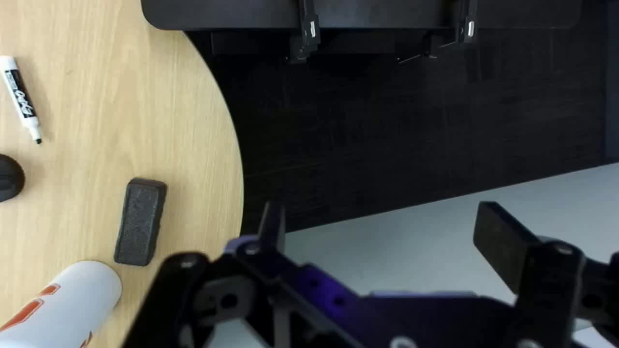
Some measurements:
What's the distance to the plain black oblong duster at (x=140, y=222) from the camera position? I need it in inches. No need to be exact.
I'd say 20 inches.
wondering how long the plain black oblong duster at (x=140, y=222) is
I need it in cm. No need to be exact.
I'd guess 13 centimeters.
